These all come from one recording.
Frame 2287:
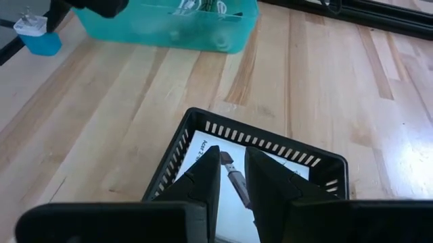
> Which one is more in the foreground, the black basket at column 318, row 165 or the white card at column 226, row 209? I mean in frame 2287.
the white card
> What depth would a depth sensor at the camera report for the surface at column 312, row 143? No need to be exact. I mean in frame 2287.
roughly 269 mm
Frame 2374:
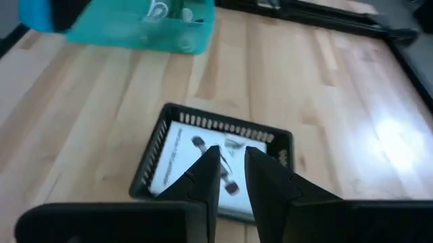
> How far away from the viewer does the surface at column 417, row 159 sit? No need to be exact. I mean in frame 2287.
roughly 274 mm
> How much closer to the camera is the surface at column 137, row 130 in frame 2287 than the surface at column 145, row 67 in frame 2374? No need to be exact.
105 mm
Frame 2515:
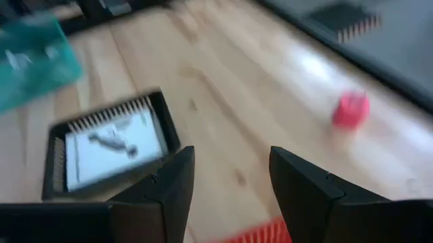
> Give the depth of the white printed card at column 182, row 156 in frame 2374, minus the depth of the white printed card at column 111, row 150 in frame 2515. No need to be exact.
-40 mm
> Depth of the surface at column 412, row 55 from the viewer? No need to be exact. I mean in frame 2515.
roughly 394 mm
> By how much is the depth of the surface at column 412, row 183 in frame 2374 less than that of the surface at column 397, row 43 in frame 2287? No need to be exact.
110 mm
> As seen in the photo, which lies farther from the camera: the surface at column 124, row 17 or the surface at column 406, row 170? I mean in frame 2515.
the surface at column 124, row 17
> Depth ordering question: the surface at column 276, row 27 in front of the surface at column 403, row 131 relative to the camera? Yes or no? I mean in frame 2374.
no
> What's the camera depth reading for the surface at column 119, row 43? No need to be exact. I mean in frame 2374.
roughly 355 mm
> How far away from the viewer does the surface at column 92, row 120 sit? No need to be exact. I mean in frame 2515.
roughly 304 mm
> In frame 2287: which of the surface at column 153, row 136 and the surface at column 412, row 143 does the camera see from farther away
the surface at column 412, row 143
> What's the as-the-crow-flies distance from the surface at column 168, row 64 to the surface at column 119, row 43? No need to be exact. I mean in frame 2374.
roughly 85 mm
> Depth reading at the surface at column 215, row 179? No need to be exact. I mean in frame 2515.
roughly 280 mm
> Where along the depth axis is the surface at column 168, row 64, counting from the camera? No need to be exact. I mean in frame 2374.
roughly 368 mm
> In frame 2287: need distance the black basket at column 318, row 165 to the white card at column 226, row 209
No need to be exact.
roughly 98 mm
